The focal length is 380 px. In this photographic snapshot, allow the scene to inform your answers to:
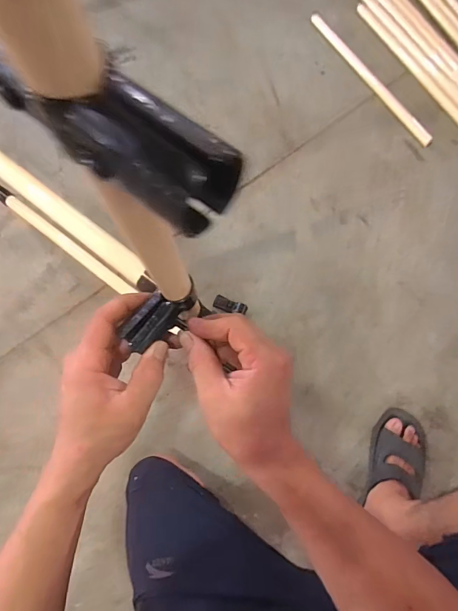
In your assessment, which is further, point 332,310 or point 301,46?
point 301,46

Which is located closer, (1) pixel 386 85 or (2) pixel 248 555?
(2) pixel 248 555

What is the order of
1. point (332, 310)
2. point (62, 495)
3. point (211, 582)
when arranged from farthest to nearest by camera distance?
point (332, 310) > point (211, 582) > point (62, 495)

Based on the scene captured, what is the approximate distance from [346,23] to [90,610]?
5.850ft

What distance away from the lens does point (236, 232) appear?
3.380 ft

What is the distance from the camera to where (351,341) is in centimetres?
88.6

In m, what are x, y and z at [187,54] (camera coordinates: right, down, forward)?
(-0.137, -0.830, 1.254)

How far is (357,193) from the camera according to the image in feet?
3.384

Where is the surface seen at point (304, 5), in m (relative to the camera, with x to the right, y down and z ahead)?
(0.267, -1.055, 1.331)

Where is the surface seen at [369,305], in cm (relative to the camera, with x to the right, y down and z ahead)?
(34.5, 0.1, 93.0)

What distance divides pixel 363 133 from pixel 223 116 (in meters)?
0.434

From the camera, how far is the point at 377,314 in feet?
3.020

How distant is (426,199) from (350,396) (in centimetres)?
57.4

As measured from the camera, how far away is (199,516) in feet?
2.063

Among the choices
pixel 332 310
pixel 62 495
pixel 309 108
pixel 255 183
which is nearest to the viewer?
pixel 62 495

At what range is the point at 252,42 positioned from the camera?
1.272 meters

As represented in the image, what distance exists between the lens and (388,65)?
1198 mm

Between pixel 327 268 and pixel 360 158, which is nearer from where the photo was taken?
pixel 327 268

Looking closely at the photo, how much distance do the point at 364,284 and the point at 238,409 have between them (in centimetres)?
75.4

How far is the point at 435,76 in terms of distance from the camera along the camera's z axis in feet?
4.011

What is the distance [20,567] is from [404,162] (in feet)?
3.933

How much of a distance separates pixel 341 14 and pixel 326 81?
321mm

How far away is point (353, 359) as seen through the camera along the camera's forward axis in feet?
2.884
